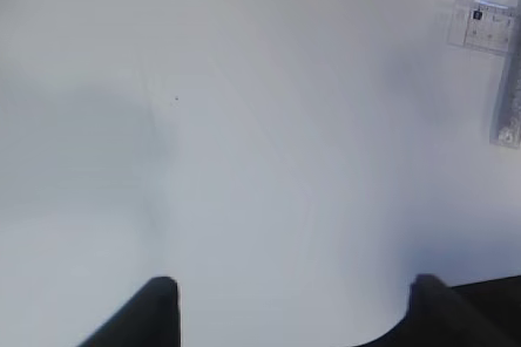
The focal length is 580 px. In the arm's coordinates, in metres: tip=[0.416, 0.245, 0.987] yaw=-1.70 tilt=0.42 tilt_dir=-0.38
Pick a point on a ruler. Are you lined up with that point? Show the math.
Ruler: at (482, 25)
Going straight down, the gripper lands at: (247, 230)
Error right in the image ≈ 0.144 m
Error up in the image ≈ 0.127 m
Image right, in the arm's axes = (cos(yaw), sin(yaw)) = (cos(-1.70), sin(-1.70)) = (-0.129, -0.992)
Image up, in the arm's axes = (-sin(yaw), cos(yaw)) = (0.992, -0.129)
Move = error right × image right + error up × image up = 0.144 × (-0.129, -0.992) + 0.127 × (0.992, -0.129) = (0.107, -0.159) m
Goal = tip + move = (0.416, 0.245) + (0.107, -0.159) = (0.523, 0.086) m
Distance to move = √(0.107² + (-0.159)²) = 0.192 m
Lined up (within 0.02 m)? 0.192 ≥ 0.02, so no
